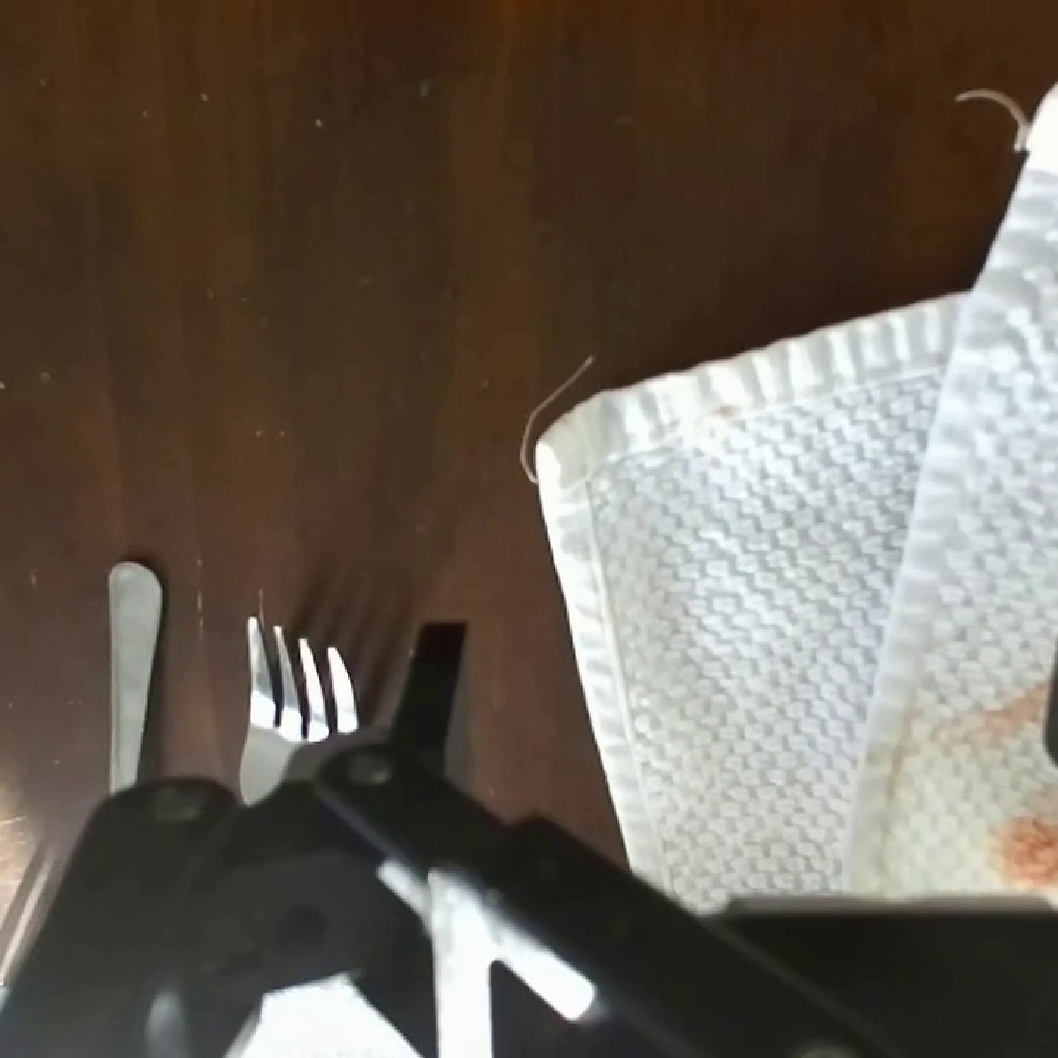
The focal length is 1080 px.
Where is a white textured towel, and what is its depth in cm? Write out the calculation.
Pixel: (747, 632)
Edges: (553, 548), (891, 614)
Span in pixels = sqrt((891 - 553)^2 + (614 - 548)^2) = 344 px
Actual span: about 6.4 cm
Depth = focal length * actual span / span in pixels = 1080 * 6.4 / 344 = 20.1 cm
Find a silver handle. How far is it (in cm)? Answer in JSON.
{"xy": [134, 663], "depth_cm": 25.7}
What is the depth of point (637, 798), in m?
0.225
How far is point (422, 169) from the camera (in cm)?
20.1
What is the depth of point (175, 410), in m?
0.231
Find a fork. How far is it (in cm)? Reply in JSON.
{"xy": [300, 704], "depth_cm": 24.7}
